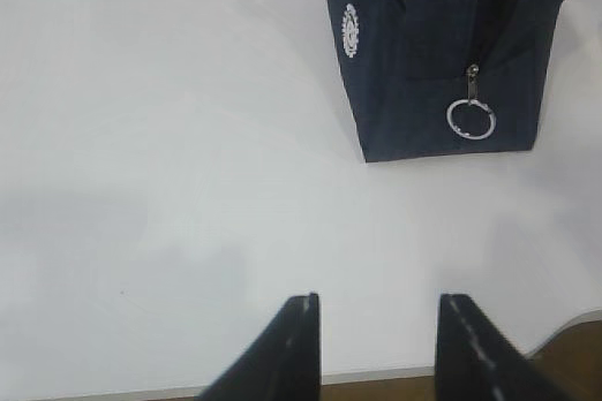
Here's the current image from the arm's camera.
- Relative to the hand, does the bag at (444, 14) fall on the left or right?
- Right
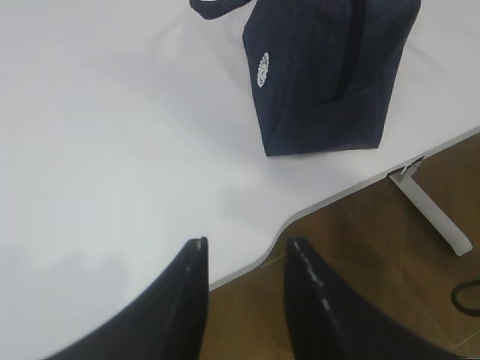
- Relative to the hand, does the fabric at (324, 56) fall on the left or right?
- Right
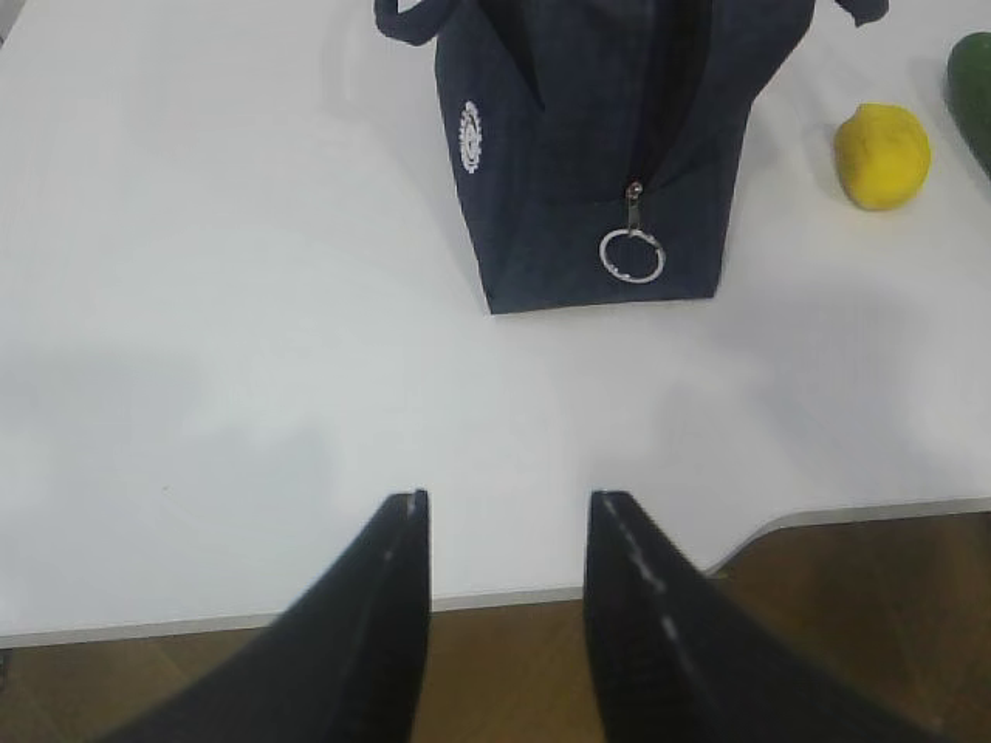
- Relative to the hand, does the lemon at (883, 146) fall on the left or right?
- Right
